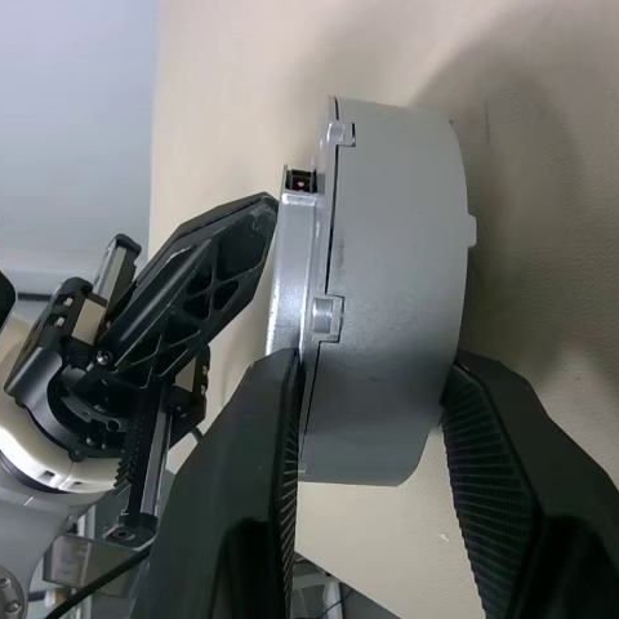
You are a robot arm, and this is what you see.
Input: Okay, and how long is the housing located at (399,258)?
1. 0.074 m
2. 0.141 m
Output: 1
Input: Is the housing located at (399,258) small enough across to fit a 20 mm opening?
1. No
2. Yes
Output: 1
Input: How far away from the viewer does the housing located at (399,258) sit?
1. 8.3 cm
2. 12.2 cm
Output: 1
